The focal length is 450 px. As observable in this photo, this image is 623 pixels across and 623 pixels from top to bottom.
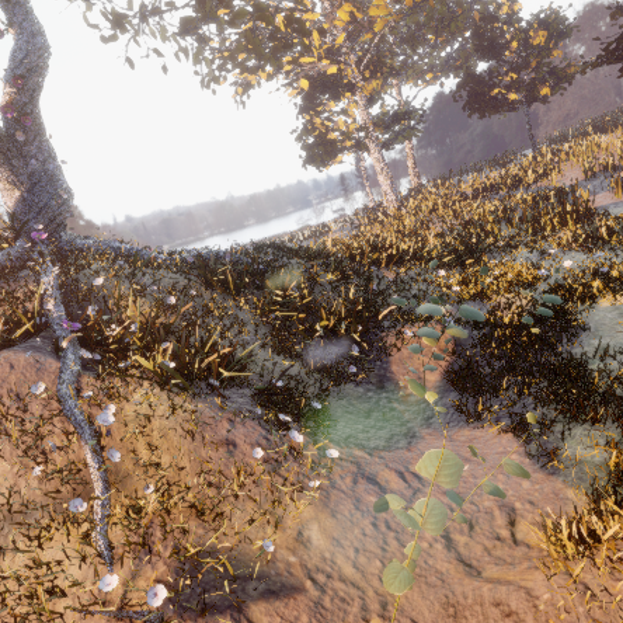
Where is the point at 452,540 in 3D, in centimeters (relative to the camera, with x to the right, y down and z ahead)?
(201, 328, 647)

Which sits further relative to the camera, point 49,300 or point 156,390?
point 49,300

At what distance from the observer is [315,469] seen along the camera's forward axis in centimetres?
718

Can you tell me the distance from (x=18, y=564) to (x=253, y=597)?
3.44m

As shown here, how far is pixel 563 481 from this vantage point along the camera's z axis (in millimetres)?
7204

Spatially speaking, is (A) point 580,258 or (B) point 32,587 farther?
(A) point 580,258

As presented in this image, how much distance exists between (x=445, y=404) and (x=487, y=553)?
3.95m

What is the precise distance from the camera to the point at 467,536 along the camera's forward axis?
6534 mm

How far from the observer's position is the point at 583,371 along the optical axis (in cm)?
883

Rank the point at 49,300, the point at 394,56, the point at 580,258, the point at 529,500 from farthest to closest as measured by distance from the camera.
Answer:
the point at 394,56 > the point at 580,258 > the point at 49,300 > the point at 529,500

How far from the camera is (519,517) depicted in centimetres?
680

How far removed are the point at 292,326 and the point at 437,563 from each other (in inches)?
278

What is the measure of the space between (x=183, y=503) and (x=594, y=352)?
8.85 meters

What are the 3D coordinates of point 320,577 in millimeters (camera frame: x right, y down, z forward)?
(108, 3402, 5761)

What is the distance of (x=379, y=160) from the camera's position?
3623cm

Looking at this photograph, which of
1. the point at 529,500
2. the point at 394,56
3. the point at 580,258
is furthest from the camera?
the point at 394,56

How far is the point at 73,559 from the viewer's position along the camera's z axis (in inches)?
220

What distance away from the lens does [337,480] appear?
23.3ft

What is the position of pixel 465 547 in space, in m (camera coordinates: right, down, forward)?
(2.15, 3.33, 6.38)

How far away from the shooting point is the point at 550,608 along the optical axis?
4749 mm

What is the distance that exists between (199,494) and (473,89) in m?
36.3

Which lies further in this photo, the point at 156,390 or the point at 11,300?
the point at 11,300

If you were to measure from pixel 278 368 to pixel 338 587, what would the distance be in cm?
485
